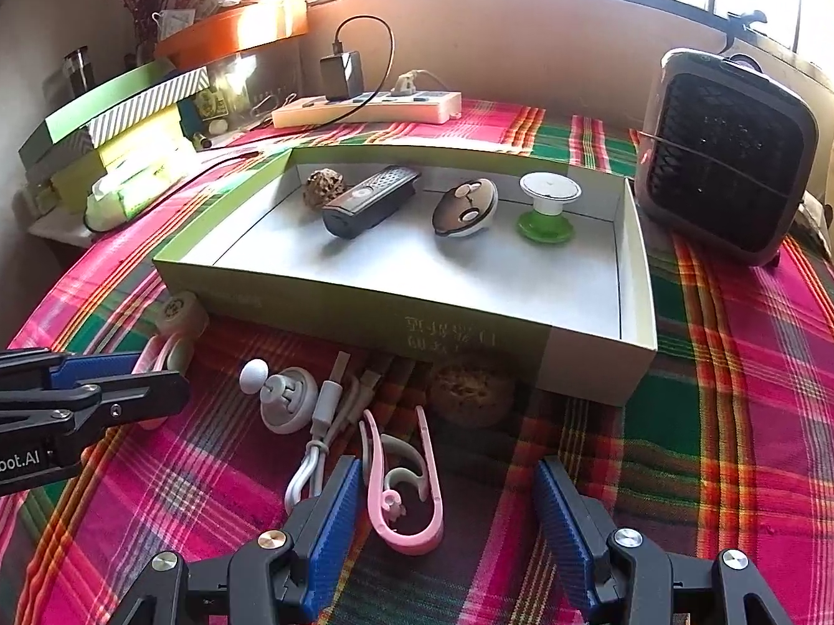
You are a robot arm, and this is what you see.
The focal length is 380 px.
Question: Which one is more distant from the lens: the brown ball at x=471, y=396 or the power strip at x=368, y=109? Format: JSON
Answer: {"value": "power strip"}

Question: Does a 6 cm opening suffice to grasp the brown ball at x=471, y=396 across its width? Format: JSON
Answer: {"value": true}

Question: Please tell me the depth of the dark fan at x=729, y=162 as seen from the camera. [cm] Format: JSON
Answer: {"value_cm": 15.9}

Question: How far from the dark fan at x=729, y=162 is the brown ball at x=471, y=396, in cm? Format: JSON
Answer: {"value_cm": 21.5}

